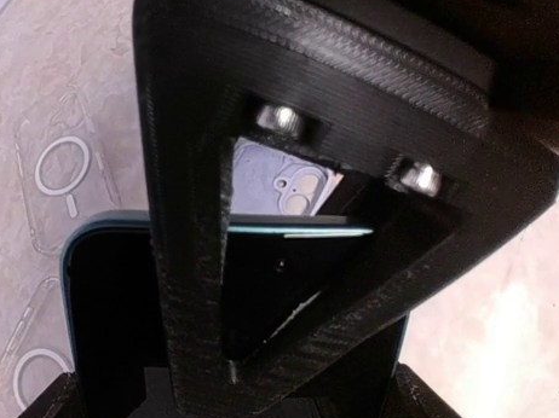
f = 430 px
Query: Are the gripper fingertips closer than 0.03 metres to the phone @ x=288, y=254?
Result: No
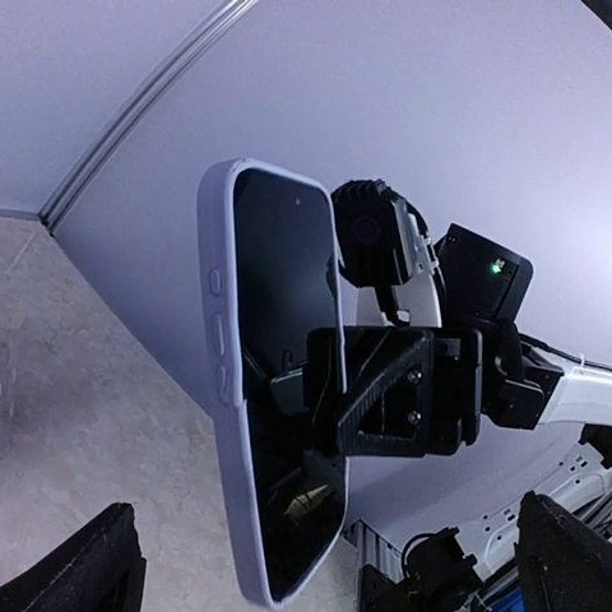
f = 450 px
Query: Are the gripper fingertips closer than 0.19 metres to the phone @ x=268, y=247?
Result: Yes
